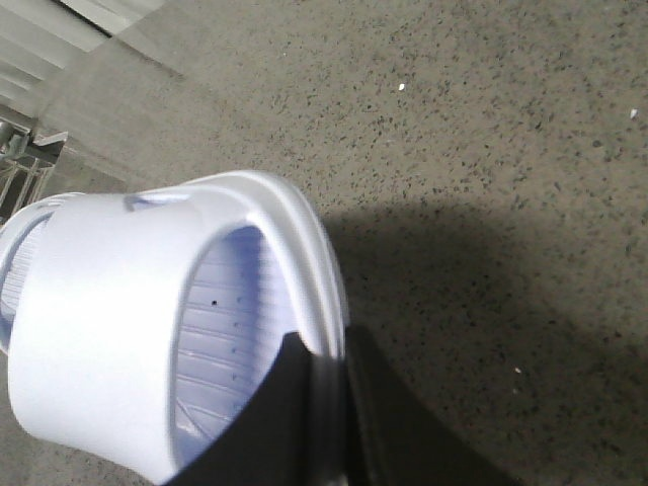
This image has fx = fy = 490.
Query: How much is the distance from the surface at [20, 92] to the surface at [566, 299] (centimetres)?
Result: About 134.1 centimetres.
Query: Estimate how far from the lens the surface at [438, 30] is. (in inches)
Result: Around 11.3 inches.
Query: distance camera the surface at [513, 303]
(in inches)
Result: It's about 7.9 inches away.
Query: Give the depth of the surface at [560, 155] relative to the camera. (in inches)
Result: The camera is 8.3 inches from the surface at [560, 155].
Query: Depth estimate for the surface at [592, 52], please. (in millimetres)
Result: The depth is 217 millimetres.
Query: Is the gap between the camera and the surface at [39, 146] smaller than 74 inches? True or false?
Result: true
